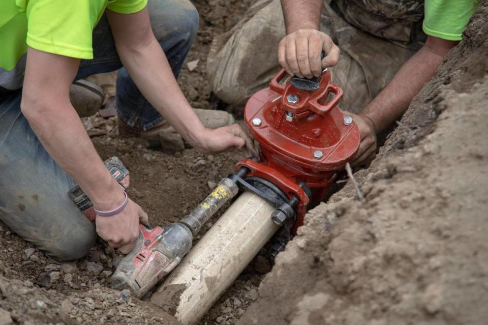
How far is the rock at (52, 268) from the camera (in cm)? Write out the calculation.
Edges: (44, 268), (60, 266)
Real size ≈ 7.0 cm
Size in the image = √((60 - 44)² + (268 - 266)²) = 16 px
Focal length ≈ 500 px
Distance = focal length · real size / size in the image = 500 · 7.0 / 16 = 218.8 cm
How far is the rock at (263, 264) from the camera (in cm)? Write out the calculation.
Edges: (262, 255), (262, 274)
Real size ≈ 8.4 cm
Size in the image = 274 - 255 = 19 px
Distance = focal length · real size / size in the image = 500 · 8.4 / 19 = 221.1 cm
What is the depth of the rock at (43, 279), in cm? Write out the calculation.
Edges: (44, 271), (44, 287)
Real size ≈ 6.5 cm
Size in the image = 287 - 271 = 16 px
Distance = focal length · real size / size in the image = 500 · 6.5 / 16 = 203.1 cm
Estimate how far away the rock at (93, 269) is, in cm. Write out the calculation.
Edges: (85, 268), (103, 268)
Real size ≈ 7.6 cm
Size in the image = 103 - 85 = 18 px
Distance = focal length · real size / size in the image = 500 · 7.6 / 18 = 211.1 cm
